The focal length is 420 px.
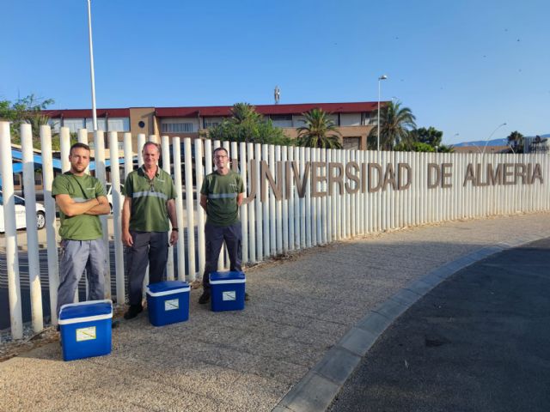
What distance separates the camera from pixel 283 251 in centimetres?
806

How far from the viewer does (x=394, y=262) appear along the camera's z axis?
24.5 feet

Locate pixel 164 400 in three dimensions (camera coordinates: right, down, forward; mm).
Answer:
(-792, 1396, 2998)

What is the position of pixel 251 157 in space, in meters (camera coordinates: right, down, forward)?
(-0.41, -0.84, 7.23)

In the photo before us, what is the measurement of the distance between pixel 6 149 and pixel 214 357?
2799 millimetres

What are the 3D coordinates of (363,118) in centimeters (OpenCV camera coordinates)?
(1108, -1097, 5259)

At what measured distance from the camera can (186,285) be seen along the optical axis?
4.56 metres

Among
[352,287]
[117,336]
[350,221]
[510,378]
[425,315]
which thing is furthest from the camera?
[350,221]

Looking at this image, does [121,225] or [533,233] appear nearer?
[121,225]

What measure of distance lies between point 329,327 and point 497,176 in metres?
12.4

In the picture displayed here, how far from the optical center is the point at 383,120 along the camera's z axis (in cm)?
4994

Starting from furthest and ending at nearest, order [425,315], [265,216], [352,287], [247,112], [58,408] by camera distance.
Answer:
1. [247,112]
2. [265,216]
3. [352,287]
4. [425,315]
5. [58,408]

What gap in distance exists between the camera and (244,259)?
7.25 m

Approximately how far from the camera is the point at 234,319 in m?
4.66

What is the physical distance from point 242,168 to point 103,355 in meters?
3.93

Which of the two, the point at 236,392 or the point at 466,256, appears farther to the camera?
the point at 466,256

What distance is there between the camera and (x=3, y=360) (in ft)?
12.1

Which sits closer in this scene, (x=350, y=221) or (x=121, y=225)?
(x=121, y=225)

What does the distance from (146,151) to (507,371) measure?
405cm

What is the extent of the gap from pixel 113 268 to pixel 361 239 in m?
5.50

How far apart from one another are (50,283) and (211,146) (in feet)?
10.1

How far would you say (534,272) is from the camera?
22.8ft

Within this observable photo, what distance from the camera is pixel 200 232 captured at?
643 centimetres
